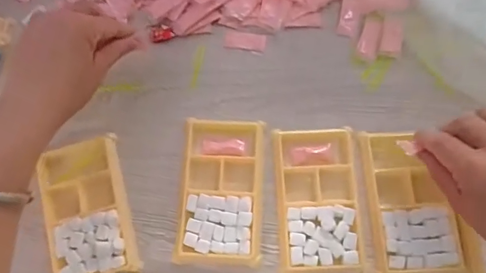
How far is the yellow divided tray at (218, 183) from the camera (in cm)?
38.3
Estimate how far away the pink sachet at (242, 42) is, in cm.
43.0
